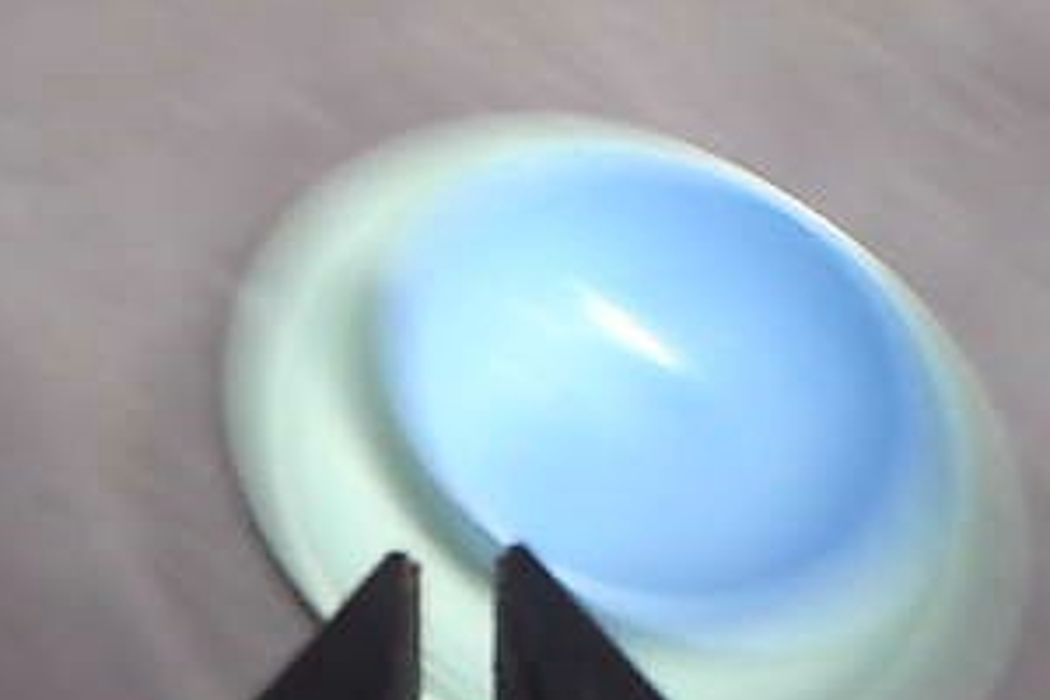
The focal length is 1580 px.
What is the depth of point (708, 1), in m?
0.573
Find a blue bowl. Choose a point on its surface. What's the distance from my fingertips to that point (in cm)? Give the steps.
Where the fingertips would meet: pixel (473, 596), depth ≈ 12.3 cm
Blue bowl: pixel (656, 372), depth ≈ 45.6 cm
Forward = object depth - fingertip depth = 45.6 - 12.3 = 33.3 cm
Right of the fingertips ≈ 5.5 cm
Down from the fingertips ≈ 1.6 cm
Distance = √(forward² + right² + down²) = √(33.3² + 5.5² + 1.6²) = 33.8 cm
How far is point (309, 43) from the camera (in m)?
0.535
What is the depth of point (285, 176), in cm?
49.6
